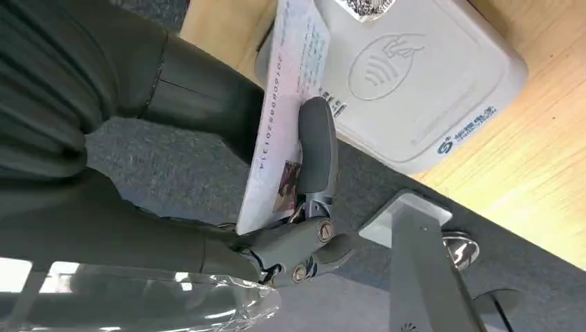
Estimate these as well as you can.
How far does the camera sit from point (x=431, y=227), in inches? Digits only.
50.3
